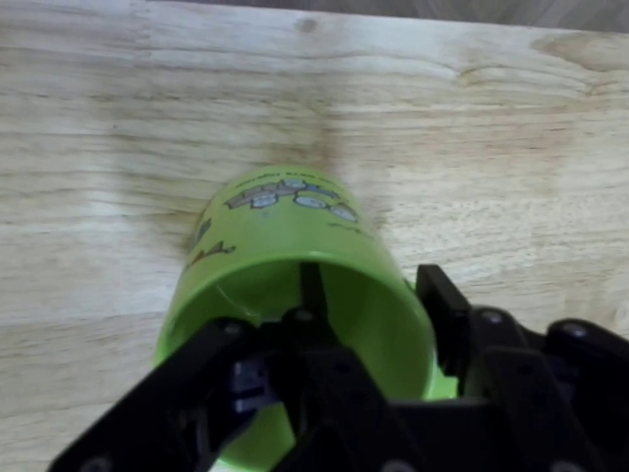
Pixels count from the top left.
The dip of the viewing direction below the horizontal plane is 60 deg.
